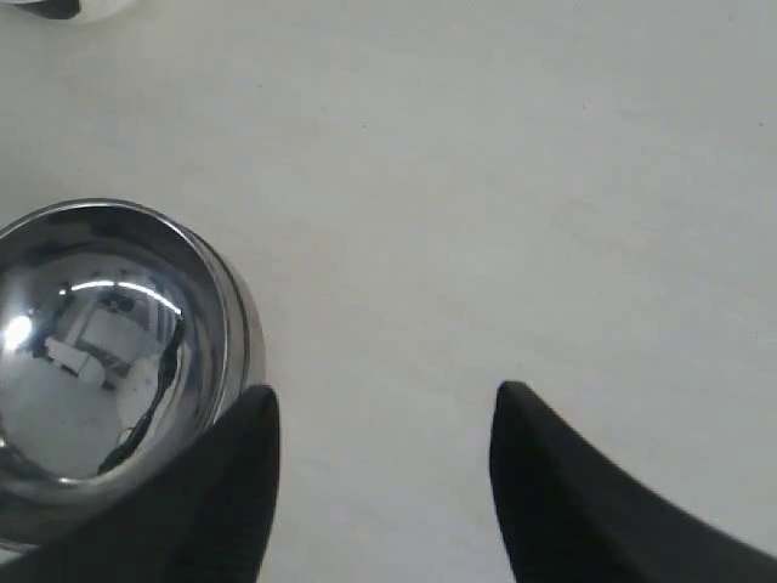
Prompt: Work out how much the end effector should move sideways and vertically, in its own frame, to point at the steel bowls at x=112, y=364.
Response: left: 12.1 centimeters and down: 6.4 centimeters

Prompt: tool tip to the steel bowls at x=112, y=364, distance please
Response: 19.4 centimeters

